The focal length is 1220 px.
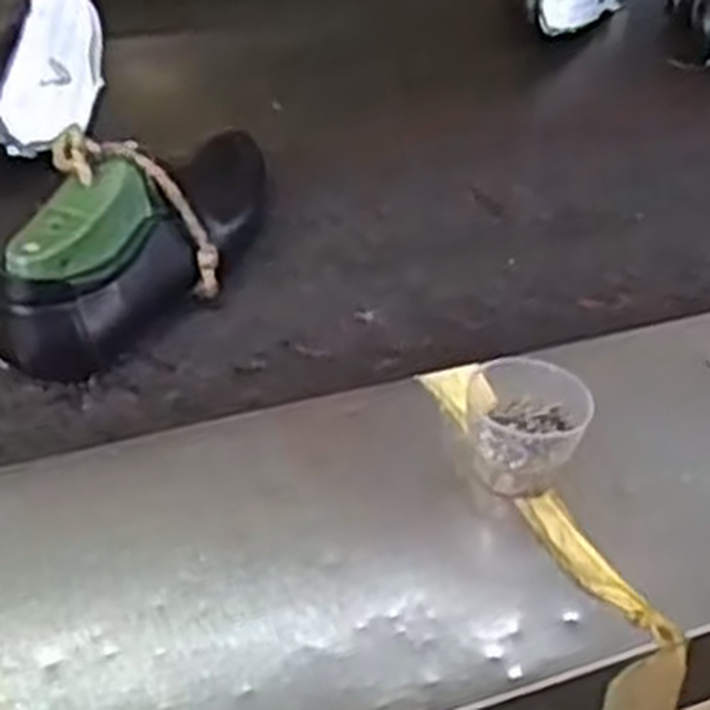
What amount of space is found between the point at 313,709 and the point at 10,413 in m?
0.306

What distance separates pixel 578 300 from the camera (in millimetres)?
847

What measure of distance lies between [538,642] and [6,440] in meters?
0.334

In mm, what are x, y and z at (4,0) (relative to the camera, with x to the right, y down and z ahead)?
(-293, -295, 1067)

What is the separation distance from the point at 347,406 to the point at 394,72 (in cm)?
53.5

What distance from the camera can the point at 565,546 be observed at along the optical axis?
0.593 m

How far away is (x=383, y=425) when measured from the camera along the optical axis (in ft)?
2.179

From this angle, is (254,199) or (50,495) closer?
(50,495)

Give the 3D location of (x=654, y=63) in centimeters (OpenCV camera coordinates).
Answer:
(28.6, -27.8, 118.3)

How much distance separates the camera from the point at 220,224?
84.1cm

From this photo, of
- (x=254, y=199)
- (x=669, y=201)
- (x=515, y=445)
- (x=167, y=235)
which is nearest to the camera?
(x=515, y=445)

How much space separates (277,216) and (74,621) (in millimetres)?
434

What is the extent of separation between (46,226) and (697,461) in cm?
39.5

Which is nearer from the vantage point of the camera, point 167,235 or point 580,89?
point 167,235

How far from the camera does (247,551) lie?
0.580 metres

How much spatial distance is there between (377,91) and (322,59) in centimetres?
8.8

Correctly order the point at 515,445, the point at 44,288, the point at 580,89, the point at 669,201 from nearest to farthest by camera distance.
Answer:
the point at 515,445
the point at 44,288
the point at 669,201
the point at 580,89

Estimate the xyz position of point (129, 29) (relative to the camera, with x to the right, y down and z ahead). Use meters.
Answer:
(-0.208, -0.300, 1.170)

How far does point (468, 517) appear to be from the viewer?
61.6 centimetres

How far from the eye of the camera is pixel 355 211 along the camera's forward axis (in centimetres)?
92.1

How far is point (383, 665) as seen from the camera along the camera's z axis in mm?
532

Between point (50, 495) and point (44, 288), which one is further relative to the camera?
point (44, 288)

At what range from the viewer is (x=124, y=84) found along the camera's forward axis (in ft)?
3.502
